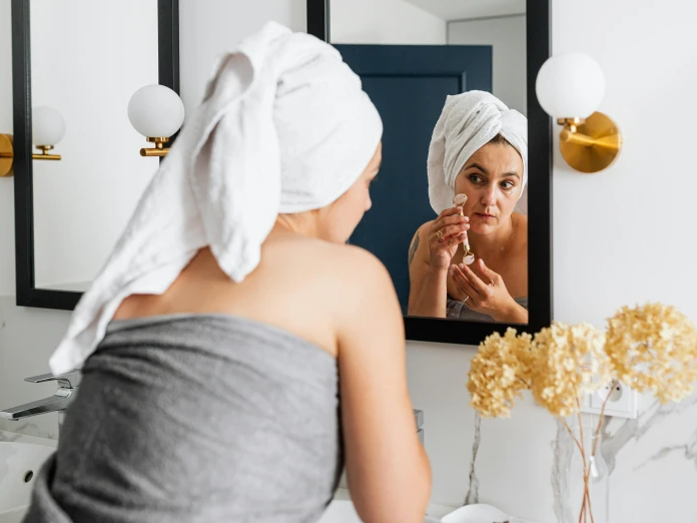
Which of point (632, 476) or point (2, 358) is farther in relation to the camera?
point (2, 358)

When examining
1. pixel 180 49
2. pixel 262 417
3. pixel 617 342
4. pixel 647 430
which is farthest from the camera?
pixel 180 49

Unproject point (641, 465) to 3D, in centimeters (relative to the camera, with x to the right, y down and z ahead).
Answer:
(46, 32, 116)

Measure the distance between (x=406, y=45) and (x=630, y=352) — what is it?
0.65m

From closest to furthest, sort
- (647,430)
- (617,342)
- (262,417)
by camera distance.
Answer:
(262,417), (617,342), (647,430)

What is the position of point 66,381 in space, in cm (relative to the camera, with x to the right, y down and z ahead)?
(-58, 25, 153)

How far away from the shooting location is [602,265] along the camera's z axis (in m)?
1.17

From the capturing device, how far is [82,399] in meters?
0.83

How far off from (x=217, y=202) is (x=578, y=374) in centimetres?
49

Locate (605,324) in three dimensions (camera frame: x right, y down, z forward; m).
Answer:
(0.41, 0.10, 1.17)

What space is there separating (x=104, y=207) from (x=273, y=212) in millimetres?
1029

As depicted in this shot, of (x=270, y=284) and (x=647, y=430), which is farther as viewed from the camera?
(x=647, y=430)

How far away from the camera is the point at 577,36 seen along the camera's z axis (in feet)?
3.82

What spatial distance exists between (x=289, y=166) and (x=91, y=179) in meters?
1.01

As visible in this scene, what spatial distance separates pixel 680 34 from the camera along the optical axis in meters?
1.09

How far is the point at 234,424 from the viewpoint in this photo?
751 millimetres

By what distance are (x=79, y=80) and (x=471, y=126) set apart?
100 centimetres

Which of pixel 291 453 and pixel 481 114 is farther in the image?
pixel 481 114

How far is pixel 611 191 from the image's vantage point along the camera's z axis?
1156mm

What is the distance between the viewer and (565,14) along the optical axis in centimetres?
117

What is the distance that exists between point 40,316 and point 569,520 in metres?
1.32

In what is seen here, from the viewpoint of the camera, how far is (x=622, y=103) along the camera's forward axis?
1137mm

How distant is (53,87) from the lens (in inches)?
70.6
